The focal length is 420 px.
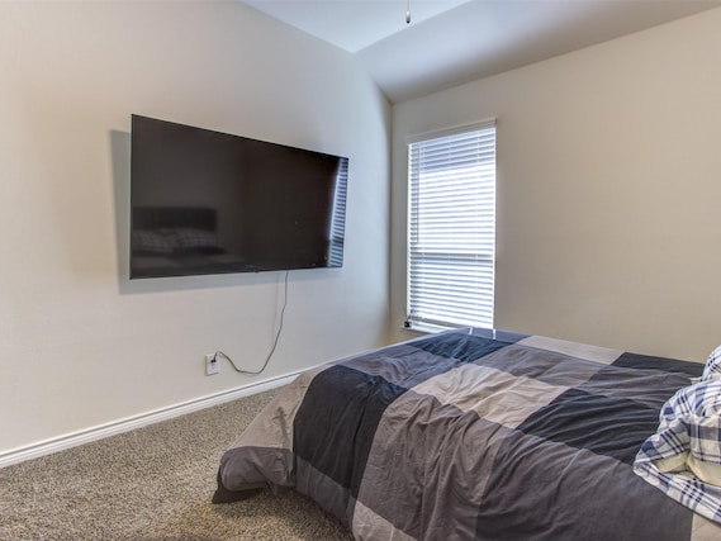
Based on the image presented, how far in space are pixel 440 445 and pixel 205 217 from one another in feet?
6.34

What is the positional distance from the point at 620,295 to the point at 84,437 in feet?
10.6

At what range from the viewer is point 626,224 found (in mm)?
2562

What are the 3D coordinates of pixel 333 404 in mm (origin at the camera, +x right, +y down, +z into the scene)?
(-97, 500, 1566)

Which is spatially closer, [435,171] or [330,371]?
[330,371]

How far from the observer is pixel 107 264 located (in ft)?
7.77

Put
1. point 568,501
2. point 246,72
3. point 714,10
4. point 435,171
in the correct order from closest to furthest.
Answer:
point 568,501 → point 714,10 → point 246,72 → point 435,171

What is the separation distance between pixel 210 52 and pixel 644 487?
9.92ft

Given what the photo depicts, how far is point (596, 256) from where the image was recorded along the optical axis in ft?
8.83

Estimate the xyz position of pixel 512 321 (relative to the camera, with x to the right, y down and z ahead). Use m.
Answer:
(1.15, 0.38, 3.12)

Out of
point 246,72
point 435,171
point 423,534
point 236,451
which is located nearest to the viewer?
point 423,534

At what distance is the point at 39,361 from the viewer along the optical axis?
7.20 ft

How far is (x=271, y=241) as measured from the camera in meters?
2.89

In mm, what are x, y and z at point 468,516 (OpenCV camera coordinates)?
(290, 660, 1116)

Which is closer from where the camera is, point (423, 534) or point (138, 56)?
point (423, 534)

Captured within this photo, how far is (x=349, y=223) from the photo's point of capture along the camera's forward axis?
3.52 m

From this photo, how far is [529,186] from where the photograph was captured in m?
2.98

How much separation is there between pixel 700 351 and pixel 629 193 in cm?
101

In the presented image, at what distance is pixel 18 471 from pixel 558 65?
3.85 metres

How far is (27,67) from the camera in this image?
2094mm

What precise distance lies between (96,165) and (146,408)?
1417 millimetres

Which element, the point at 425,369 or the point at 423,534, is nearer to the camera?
the point at 423,534

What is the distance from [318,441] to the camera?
156 cm
